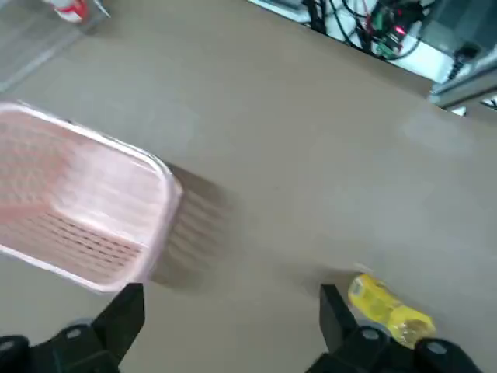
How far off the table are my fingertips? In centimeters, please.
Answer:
41.4
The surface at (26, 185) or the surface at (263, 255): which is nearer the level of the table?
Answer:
surface at (263, 255)
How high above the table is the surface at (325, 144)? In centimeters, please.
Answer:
0.0
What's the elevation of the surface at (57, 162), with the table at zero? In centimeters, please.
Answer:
1.7
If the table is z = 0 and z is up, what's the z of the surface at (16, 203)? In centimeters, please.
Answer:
7.4
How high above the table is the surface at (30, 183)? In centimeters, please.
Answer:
5.5
